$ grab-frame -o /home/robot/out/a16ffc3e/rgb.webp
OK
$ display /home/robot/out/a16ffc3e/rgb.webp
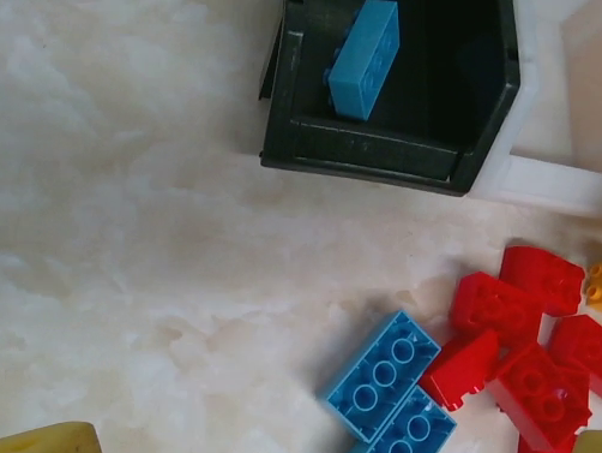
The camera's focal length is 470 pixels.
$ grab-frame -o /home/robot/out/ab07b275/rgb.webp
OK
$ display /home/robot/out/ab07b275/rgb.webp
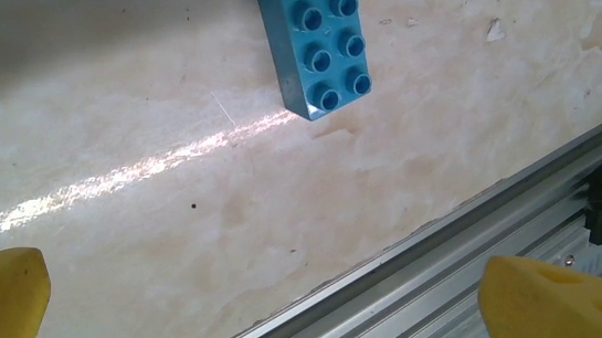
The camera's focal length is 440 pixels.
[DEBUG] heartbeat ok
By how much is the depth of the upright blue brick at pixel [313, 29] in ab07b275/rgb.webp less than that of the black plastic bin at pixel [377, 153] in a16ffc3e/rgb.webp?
93 millimeters
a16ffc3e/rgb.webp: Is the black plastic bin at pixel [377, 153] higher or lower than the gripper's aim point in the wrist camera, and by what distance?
up by 22 millimeters
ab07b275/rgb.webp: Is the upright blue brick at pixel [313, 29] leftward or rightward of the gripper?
right
